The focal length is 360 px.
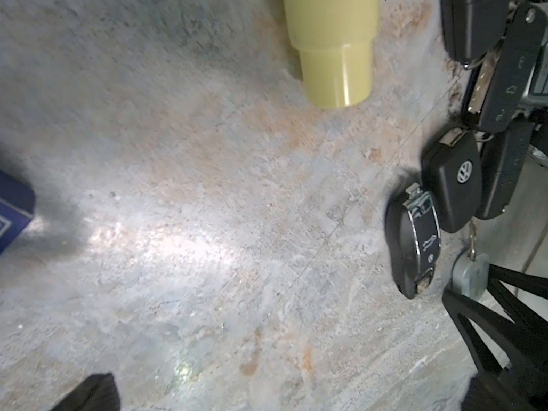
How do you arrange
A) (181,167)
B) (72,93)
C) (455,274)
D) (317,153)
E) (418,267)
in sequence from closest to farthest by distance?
(72,93) → (181,167) → (317,153) → (418,267) → (455,274)

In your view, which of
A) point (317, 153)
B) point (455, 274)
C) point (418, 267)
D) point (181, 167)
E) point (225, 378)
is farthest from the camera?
point (455, 274)

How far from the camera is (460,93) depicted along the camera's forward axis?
0.19 m

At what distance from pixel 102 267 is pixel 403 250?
0.15 metres

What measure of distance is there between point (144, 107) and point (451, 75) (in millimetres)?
155

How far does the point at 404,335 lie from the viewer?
0.27 meters

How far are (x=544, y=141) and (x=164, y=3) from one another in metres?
0.26

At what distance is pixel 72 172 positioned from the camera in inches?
4.39

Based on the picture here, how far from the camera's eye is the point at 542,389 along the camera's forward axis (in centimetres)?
21.4

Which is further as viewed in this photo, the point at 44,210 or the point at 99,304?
the point at 99,304

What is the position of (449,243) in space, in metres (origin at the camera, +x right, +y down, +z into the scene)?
(0.126, 0.025, 0.254)

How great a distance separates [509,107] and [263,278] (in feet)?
0.53

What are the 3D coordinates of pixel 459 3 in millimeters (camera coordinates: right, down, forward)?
(81, -82, 149)

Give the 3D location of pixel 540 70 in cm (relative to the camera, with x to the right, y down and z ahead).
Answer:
(15.6, -7.4, 20.0)

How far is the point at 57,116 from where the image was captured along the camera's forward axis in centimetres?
10.3

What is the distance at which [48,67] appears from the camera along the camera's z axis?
0.10m

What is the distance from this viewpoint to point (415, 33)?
6.25 inches

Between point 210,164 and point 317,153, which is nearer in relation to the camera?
point 210,164

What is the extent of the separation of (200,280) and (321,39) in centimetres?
10.0

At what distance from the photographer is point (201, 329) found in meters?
0.16

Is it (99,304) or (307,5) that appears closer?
(307,5)

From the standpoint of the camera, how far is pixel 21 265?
0.12m

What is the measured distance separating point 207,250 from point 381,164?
0.319 ft
